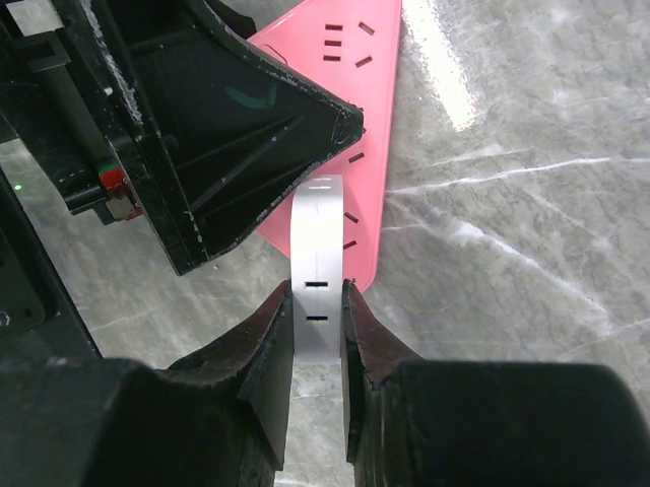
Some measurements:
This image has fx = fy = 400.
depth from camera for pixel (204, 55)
About 0.094 m.

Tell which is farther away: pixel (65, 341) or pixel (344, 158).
Pixel (65, 341).

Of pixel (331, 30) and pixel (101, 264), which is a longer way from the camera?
Pixel (101, 264).

